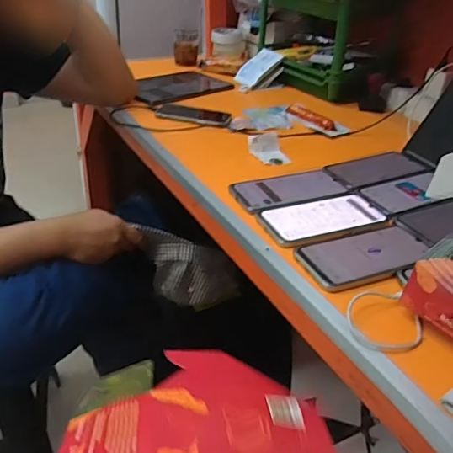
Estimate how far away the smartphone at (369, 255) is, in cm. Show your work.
Edges: (307, 271), (424, 244)
True size across the view ≈ 14.5 cm
Apparent size = √((424 - 307)² + (271 - 244)²) = 120 px
Focal length ≈ 470 px
Distance = focal length × true size / apparent size = 470 × 14.5 / 120 = 56.8 cm
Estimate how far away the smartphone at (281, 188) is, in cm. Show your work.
Edges: (236, 199), (339, 182)
True size across the view ≈ 15.6 cm
Apparent size = √((339 - 236)² + (199 - 182)²) = 104 px
Distance = focal length × true size / apparent size = 470 × 15.6 / 104 = 70.5 cm
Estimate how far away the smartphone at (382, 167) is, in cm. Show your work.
Edges: (325, 170), (426, 167)
True size across the view ≈ 17.0 cm
Apparent size = √((426 - 325)² + (170 - 167)²) = 101 px
Distance = focal length × true size / apparent size = 470 × 17.0 / 101 = 79.1 cm
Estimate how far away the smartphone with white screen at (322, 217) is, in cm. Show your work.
Edges: (265, 229), (376, 207)
True size across the view ≈ 15.3 cm
Apparent size = √((376 - 265)² + (229 - 207)²) = 113 px
Distance = focal length × true size / apparent size = 470 × 15.3 / 113 = 63.6 cm
